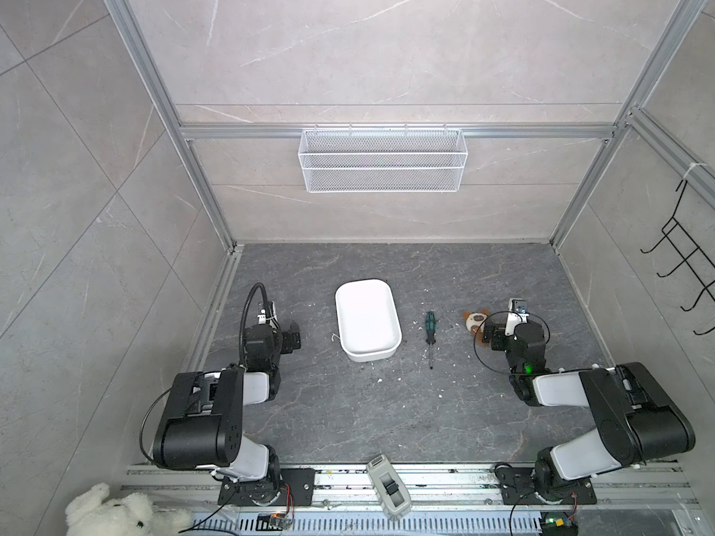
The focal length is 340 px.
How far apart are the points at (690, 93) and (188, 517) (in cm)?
140.1
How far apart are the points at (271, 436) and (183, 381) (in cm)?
40.6
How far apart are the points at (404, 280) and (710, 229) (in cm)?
73.6
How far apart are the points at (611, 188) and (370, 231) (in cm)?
75.1
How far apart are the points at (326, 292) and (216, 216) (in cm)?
44.9
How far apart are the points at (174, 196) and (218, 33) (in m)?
0.428
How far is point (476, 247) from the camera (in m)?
1.212
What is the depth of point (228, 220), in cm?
118.9
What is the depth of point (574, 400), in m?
0.582
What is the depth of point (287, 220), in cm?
118.7
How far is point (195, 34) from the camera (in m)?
0.770
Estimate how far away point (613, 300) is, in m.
0.997
